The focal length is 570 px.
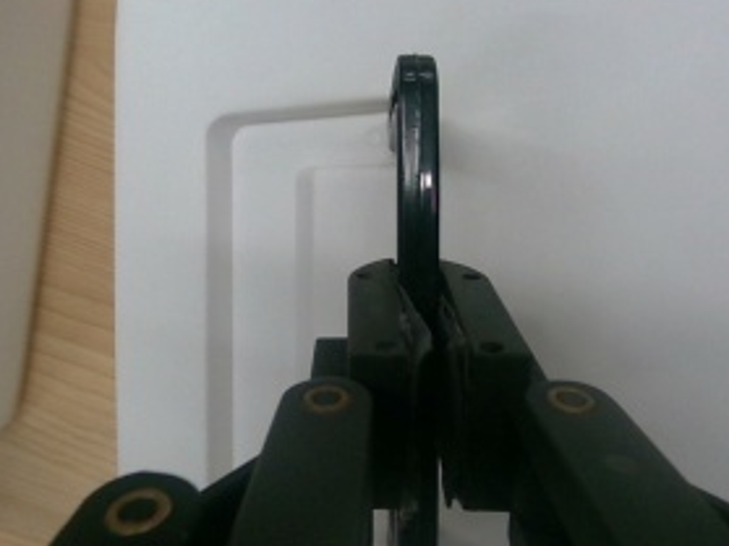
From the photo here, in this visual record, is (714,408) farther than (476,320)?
Yes

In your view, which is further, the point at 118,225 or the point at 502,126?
the point at 118,225

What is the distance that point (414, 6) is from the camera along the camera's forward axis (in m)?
0.198

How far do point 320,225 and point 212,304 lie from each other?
0.052 meters

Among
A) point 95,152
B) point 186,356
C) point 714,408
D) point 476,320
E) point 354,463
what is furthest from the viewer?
point 95,152

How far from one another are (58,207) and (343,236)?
13.7 centimetres

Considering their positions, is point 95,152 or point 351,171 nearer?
point 351,171

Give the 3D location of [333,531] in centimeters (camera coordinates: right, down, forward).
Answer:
(-0.3, 2.4, 5.1)

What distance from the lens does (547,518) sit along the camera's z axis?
65 mm

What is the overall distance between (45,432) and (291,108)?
0.181m

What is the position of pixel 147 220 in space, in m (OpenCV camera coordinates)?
(-0.085, -0.020, 0.222)

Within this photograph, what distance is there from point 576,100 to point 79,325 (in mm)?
218

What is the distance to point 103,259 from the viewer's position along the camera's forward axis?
24.3 centimetres

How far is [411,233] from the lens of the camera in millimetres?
97

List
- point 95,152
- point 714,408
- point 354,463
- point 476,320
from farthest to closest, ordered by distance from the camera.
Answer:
point 95,152
point 714,408
point 476,320
point 354,463

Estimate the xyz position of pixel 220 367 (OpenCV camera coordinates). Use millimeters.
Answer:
(-55, 36, 215)

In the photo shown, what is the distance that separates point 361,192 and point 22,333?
0.163 metres

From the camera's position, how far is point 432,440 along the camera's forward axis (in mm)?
91

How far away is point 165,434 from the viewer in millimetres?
219

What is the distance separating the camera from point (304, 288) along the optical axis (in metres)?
0.206

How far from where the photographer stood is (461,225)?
0.195 meters

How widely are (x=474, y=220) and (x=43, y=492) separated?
0.733ft

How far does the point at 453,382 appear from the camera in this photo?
82 millimetres
